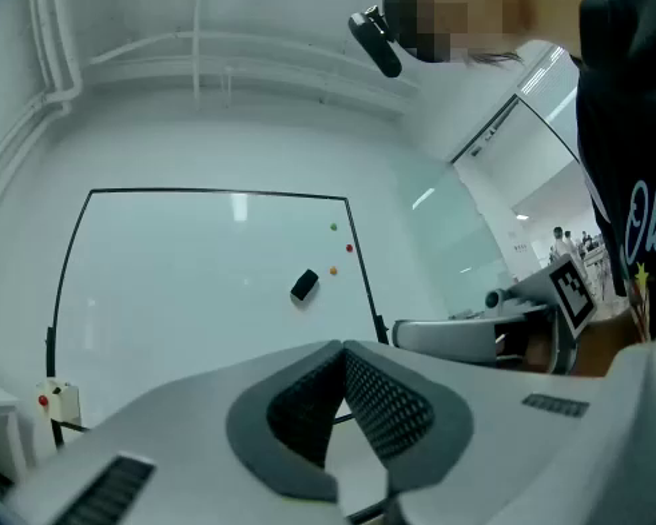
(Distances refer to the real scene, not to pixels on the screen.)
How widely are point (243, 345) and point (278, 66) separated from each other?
6.632 ft

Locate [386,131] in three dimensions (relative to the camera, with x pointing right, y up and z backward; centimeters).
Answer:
(64.3, 145.7, -190.3)

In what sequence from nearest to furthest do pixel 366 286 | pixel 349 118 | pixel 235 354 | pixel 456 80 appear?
pixel 235 354 → pixel 366 286 → pixel 456 80 → pixel 349 118

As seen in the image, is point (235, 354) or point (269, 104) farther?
point (269, 104)

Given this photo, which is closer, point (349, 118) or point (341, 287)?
point (341, 287)

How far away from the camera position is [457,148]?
1.436 metres

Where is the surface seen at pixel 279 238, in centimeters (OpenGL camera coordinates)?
(-17.6, 8.6, -72.5)

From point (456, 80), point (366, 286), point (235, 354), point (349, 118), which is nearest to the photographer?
point (235, 354)

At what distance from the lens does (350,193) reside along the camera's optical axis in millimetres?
1355

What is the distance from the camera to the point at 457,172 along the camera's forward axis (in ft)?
5.024

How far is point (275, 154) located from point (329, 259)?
1015 mm

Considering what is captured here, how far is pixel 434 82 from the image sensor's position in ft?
4.439

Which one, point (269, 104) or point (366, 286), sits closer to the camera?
point (366, 286)

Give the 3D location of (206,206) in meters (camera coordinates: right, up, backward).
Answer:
(-0.455, 0.198, -0.676)

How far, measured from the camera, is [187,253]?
1.981 feet

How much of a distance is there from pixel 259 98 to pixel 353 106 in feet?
3.381

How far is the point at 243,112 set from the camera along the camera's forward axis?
1380mm

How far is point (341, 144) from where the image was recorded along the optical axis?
1.552 m

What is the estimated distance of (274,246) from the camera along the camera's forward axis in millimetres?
709

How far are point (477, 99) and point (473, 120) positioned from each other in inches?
7.71

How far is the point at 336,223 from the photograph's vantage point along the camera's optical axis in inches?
32.50

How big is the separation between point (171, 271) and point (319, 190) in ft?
3.254

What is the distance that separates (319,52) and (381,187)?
131.5cm
